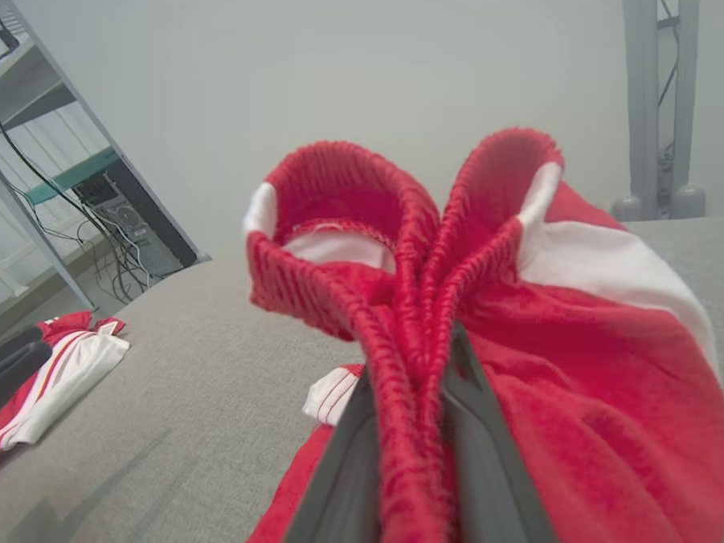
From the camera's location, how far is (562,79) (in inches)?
19.22

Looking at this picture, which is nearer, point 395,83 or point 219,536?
point 219,536

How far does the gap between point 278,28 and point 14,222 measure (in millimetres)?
2608

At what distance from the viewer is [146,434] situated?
30.4 cm

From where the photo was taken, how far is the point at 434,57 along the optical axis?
54.8 centimetres

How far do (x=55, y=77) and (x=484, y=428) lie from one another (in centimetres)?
132.4

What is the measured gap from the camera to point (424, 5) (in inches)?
20.31

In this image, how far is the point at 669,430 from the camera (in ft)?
0.364

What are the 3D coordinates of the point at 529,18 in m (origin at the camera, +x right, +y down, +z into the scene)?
(0.199, -0.303, 0.468)

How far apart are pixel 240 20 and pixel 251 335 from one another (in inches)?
20.92

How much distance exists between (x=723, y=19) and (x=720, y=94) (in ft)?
0.263

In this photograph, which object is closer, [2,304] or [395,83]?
[395,83]

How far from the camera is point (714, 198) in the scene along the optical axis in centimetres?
48.3

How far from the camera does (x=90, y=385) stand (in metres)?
0.408

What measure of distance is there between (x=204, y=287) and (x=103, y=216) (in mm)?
1492

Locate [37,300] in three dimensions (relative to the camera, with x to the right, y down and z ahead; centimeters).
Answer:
(-186.7, 17.1, 250.7)

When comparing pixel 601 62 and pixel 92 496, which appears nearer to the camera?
pixel 92 496

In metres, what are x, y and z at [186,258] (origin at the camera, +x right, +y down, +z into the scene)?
(-0.759, -0.053, 1.863)

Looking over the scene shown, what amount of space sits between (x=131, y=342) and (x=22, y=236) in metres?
2.665

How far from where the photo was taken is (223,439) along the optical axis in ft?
0.861

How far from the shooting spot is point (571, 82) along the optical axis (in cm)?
48.4

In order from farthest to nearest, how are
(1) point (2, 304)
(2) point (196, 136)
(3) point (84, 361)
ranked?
(1) point (2, 304) → (2) point (196, 136) → (3) point (84, 361)

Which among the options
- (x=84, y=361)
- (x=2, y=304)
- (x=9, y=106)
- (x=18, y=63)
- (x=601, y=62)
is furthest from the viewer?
(x=2, y=304)
